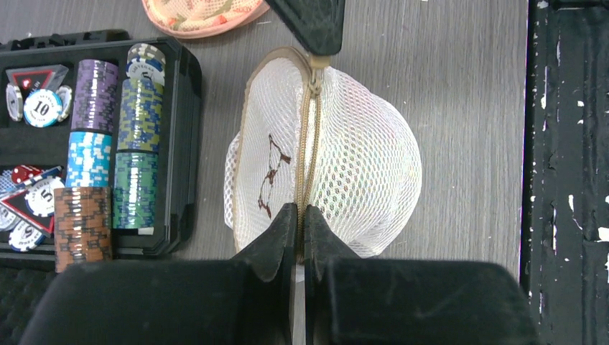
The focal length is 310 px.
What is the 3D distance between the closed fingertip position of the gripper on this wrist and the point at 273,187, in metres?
0.045

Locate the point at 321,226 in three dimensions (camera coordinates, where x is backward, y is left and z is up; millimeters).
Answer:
(-111, -6, -19)

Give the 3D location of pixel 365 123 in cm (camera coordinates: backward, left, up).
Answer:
(-18.4, -3.6, 3.0)

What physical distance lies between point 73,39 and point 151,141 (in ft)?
0.602

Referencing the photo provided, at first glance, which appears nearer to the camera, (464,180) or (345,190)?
(345,190)

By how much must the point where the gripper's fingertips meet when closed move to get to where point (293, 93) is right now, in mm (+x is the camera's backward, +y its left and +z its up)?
(-22, 4, 62)

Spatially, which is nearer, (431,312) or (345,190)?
(431,312)

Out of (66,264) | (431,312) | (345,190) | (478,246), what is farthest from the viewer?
(478,246)

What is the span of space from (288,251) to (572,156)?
0.993ft

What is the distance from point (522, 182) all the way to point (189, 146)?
31.4 centimetres

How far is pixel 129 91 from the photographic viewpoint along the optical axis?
0.926 feet

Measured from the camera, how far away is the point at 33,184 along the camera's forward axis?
299 millimetres

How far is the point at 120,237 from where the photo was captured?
11.25 inches

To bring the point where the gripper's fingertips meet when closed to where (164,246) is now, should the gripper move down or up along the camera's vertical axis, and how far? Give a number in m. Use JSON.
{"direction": "down", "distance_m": 0.046}

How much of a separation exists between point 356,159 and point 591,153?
0.240 meters

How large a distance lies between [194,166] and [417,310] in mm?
316

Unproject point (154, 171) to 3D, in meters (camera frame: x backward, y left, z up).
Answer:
(-0.285, 0.138, 0.003)

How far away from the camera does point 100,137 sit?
0.951 ft

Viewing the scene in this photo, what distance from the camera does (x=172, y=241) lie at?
0.280 metres

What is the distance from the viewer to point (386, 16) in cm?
32.0

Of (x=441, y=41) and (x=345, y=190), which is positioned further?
(x=441, y=41)

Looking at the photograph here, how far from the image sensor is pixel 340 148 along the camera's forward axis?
0.547 ft

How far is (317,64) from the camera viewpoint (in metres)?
0.136

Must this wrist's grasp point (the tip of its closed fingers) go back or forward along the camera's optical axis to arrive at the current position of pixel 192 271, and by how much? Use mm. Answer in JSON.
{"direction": "back", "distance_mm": 116}

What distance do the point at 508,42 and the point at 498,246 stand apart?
0.192 meters

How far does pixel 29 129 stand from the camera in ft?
1.043

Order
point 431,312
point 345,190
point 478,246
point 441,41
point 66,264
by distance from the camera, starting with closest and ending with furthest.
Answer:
1. point 431,312
2. point 345,190
3. point 66,264
4. point 478,246
5. point 441,41
